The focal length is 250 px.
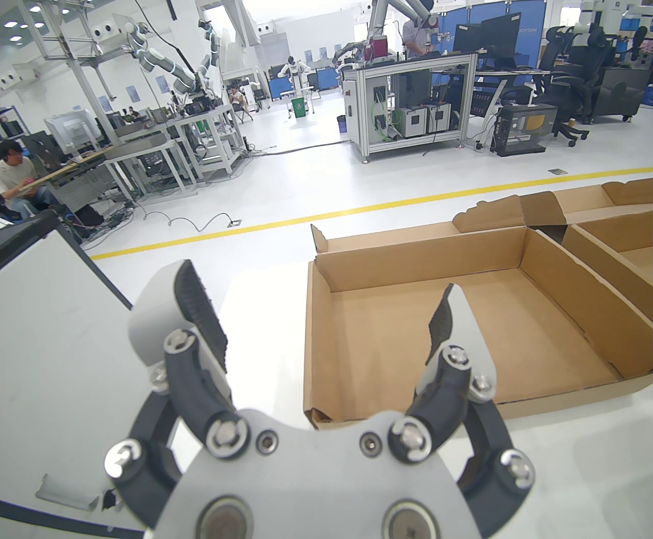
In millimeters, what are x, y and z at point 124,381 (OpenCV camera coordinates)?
(-388, 215, 466)

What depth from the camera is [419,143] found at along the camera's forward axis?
282.0cm

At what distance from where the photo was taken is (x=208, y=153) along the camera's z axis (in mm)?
3446

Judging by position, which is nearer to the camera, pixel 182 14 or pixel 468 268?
pixel 468 268

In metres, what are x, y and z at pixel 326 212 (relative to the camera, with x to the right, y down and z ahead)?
(0.076, -0.552, 2.204)

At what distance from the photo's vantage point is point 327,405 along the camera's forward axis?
0.737ft

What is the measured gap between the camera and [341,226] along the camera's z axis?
1.987 meters

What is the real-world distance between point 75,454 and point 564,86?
4.459m

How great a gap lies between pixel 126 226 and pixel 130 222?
0.091 metres

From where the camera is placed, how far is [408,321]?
325 mm

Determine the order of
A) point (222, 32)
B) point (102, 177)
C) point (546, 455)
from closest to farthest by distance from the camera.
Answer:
1. point (546, 455)
2. point (102, 177)
3. point (222, 32)

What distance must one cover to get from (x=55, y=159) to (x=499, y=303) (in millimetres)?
4470

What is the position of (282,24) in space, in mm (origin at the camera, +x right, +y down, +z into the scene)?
(-711, -4959, 4558)

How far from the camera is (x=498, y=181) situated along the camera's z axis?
6.892 ft

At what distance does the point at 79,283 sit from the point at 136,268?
6.623 feet

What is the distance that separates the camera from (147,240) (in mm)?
2445

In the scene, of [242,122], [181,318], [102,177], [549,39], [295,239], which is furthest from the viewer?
[242,122]

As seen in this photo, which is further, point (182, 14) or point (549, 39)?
point (182, 14)

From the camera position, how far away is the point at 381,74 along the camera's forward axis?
2.426 m

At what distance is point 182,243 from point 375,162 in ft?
7.526

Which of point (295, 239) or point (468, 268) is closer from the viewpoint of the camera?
point (468, 268)

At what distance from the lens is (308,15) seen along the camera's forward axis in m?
4.449

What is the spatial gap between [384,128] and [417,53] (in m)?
0.922
